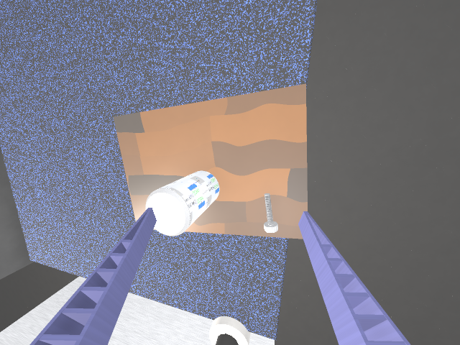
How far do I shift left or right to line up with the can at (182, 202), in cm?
left 5.7 centimetres
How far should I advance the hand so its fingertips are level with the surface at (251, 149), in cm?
roughly 17.7 centimetres
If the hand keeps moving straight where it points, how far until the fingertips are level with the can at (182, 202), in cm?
roughly 6.3 centimetres
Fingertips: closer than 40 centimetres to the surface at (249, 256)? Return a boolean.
true
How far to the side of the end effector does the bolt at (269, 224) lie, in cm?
right 6.9 centimetres
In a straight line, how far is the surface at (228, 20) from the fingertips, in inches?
roughly 11.7 inches
